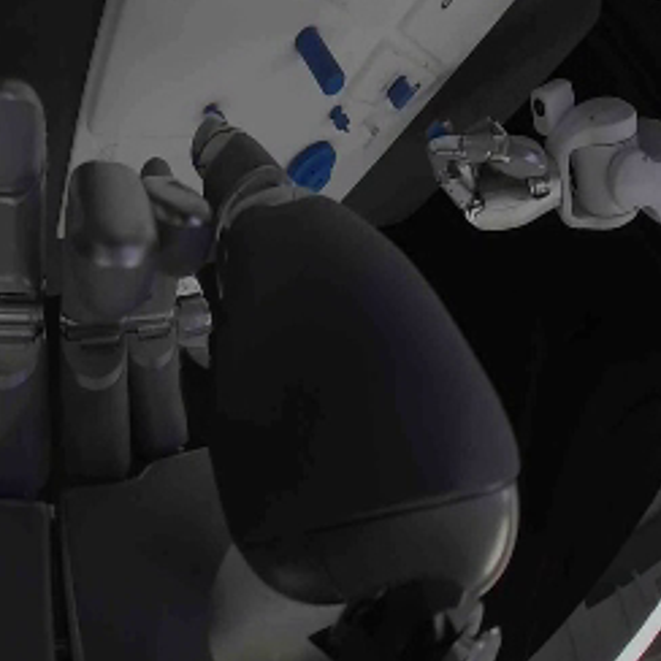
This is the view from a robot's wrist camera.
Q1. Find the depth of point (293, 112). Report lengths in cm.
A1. I'd say 26.6 cm.

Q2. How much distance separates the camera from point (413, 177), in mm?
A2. Looks like 642 mm.

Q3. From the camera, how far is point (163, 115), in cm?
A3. Close to 18.0 cm.

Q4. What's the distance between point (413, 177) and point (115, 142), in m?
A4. Just about 0.556 m.

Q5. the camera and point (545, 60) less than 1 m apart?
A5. Yep

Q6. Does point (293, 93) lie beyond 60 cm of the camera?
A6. Nope

